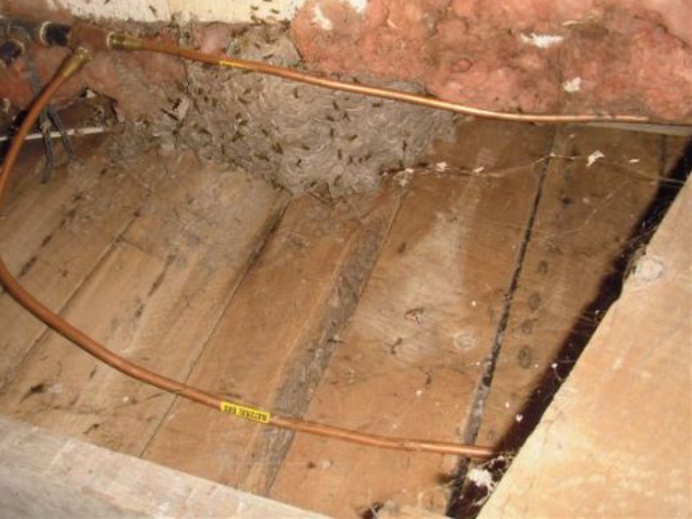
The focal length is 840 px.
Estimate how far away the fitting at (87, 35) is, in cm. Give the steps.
Opposite edges: (68, 37), (110, 47)
Physical span ≈ 5.6 cm
Span in the image = √((110 - 68)² + (47 - 37)²) = 43 px
Distance from the camera = focal length × physical span / span in the image = 840 × 5.6 / 43 = 109.4 cm
